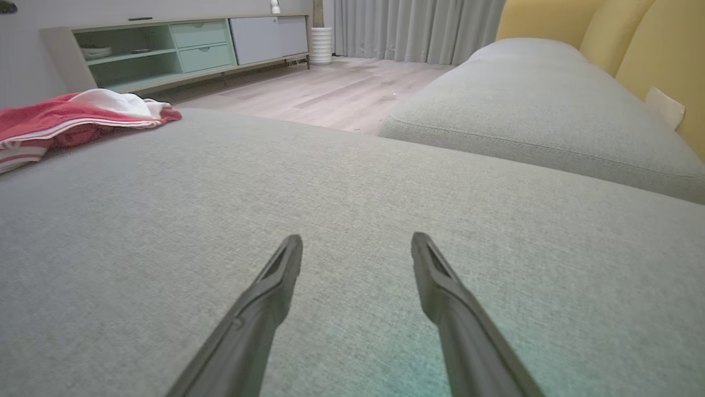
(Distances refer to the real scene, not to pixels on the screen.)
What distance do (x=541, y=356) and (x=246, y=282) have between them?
148mm

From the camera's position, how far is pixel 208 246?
0.173 meters

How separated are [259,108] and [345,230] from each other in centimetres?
186.7

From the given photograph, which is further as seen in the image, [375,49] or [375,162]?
[375,49]

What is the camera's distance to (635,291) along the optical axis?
0.141 m

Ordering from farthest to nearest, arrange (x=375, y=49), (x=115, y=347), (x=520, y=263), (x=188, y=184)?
1. (x=375, y=49)
2. (x=188, y=184)
3. (x=520, y=263)
4. (x=115, y=347)

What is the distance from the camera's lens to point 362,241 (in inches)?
6.79

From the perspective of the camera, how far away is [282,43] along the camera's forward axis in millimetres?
2522

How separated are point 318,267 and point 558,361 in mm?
122

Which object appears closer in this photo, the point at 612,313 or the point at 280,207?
the point at 612,313

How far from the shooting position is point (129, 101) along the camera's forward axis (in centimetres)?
39.0

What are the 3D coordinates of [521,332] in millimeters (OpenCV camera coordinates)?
(79, 52, 124)

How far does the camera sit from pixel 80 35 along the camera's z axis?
1431mm

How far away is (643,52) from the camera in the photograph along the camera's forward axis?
84.9 cm

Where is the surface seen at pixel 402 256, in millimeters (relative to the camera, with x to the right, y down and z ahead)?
(30, 22, 162)

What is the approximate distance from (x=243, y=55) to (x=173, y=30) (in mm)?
566

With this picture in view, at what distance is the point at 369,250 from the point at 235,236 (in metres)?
0.089

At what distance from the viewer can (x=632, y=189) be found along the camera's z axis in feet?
0.833

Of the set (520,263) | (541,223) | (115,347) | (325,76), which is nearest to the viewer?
(115,347)

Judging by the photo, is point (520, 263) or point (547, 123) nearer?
point (520, 263)

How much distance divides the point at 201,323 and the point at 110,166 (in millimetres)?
254

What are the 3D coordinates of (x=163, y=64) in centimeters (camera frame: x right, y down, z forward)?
(-129.5, -106.5, 180.7)

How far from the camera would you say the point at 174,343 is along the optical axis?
0.413ft
